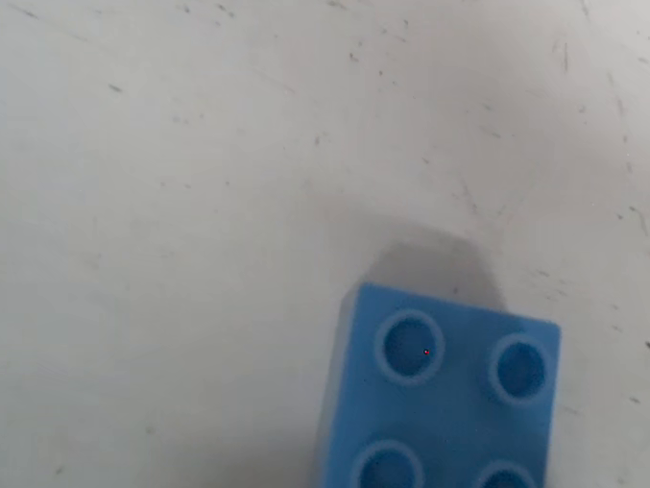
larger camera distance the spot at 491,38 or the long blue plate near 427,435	spot at 491,38
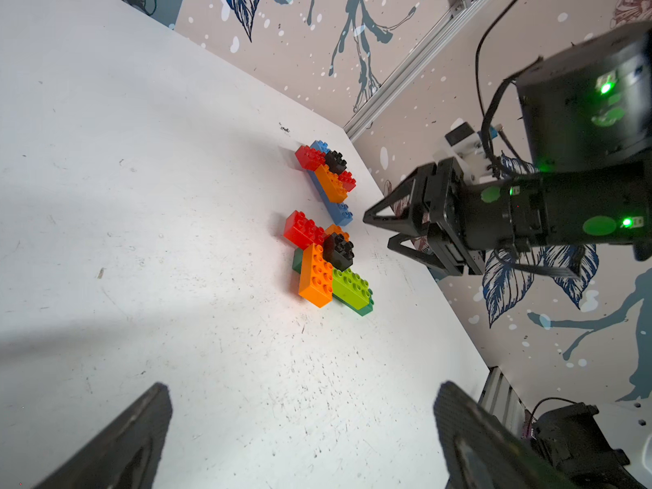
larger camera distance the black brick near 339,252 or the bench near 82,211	black brick
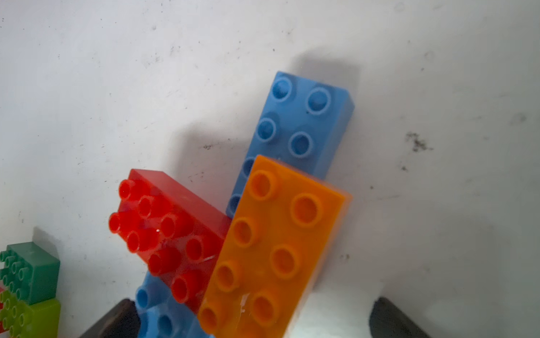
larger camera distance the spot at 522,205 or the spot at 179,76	spot at 179,76
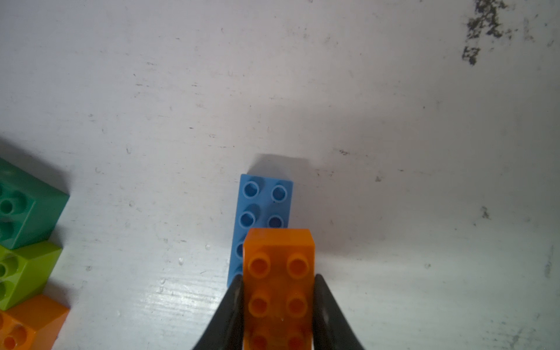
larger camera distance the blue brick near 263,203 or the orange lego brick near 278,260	blue brick
